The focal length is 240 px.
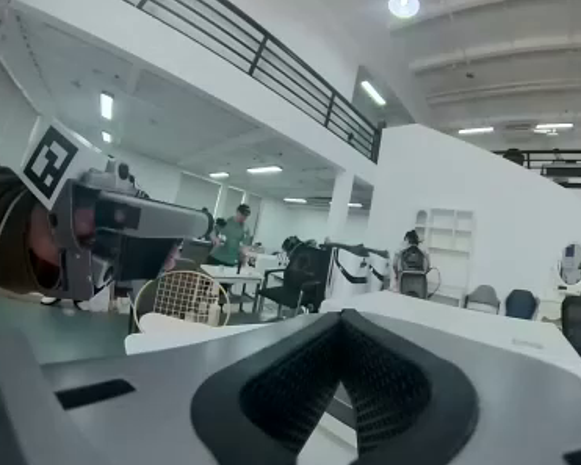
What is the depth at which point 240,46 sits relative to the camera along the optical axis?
2.388 m

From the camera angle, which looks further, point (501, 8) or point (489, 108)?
point (489, 108)

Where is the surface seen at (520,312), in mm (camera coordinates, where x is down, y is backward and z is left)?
(1193, -2168, -2903)

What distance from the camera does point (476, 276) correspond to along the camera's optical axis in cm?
269.5

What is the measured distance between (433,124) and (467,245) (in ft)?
12.517

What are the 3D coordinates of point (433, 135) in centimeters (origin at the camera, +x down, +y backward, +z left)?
(-157.4, -319.3, -230.9)

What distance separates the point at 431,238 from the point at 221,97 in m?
3.393

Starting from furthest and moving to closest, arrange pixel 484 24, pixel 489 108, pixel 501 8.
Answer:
pixel 489 108 → pixel 484 24 → pixel 501 8

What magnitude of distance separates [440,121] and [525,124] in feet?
7.060

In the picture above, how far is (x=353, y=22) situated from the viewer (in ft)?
10.276

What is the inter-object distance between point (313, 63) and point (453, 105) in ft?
13.027

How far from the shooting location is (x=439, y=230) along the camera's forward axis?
120.50 inches

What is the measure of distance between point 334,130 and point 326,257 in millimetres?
2035

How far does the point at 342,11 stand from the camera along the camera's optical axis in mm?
2977

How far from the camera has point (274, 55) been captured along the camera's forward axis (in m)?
2.521

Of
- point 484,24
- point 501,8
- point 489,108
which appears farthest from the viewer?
point 489,108

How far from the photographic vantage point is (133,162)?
14.829 feet

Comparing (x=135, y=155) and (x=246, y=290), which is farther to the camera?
(x=135, y=155)

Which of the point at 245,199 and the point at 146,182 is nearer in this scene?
the point at 146,182

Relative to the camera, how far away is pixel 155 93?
2.630 metres

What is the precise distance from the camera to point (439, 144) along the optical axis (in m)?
3.121

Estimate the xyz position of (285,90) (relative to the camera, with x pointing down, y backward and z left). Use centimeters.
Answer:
(-191.9, -288.6, 12.7)

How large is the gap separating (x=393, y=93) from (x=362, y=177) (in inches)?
84.98
